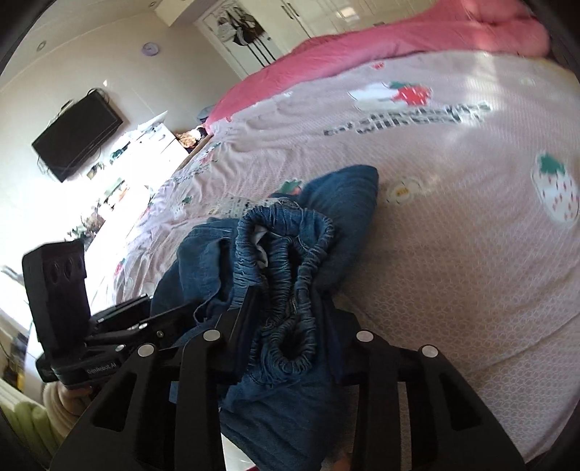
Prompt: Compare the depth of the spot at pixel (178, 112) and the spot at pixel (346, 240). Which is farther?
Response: spot at pixel (178, 112)

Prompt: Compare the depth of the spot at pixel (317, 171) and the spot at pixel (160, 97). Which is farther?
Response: spot at pixel (160, 97)

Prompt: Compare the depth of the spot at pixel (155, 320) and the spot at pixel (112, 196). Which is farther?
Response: spot at pixel (112, 196)

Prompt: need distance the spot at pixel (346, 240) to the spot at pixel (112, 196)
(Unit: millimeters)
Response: 1746

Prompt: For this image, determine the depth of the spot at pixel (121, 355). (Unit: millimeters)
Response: 87

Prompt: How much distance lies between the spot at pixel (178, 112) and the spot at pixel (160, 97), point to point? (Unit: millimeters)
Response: 303

